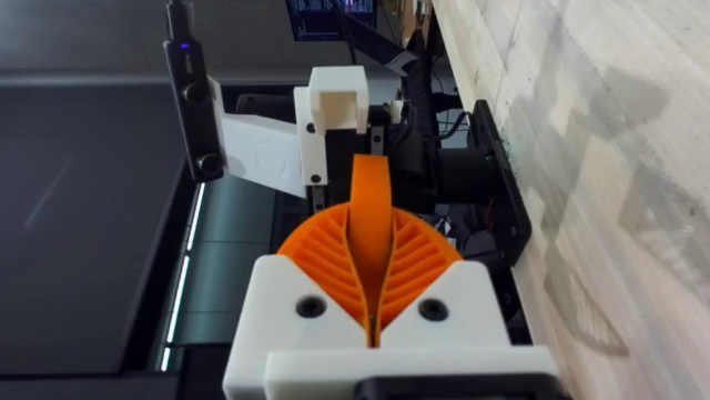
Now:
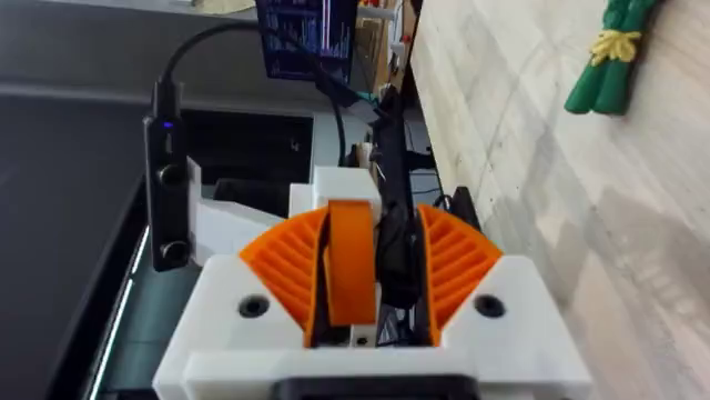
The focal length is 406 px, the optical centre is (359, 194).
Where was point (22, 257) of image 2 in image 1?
[90, 236]
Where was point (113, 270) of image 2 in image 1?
[168, 247]
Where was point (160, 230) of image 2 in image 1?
[193, 142]
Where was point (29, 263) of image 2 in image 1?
[97, 241]
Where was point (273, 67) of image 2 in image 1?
[299, 29]
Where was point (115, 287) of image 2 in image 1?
[172, 263]
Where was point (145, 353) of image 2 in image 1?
[207, 318]
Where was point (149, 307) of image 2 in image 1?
[206, 276]
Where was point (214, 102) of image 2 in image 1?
[246, 78]
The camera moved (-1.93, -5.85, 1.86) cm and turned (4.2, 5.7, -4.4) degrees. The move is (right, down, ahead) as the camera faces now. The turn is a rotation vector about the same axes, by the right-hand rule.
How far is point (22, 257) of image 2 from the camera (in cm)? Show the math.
In image 1: (90, 236)
Lens distortion: small
Without the rotation = (90, 236) rotated by (-4.2, -5.7, 4.4) degrees = (21, 246)
Shift in y = 246 - 257 = -11 px
Pixels from centre = 246 - 194 = 52 px
Depth = (focal length * move down - pixels from centre * move ahead) / shift = (406 * (-5.85) - 52 * 1.86) / (-11) = (-2375.1 - 96.72) / (-11) = -2471.82 / (-11) = 224.7 cm
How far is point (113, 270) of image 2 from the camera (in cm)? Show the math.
In image 1: (168, 247)
Lens distortion: small
Without the rotation = (168, 247) rotated by (-4.2, -5.7, 4.4) degrees = (108, 264)
Shift in y = 264 - 270 = -6 px, too small to triangulate
Depth ~ 234.9 cm
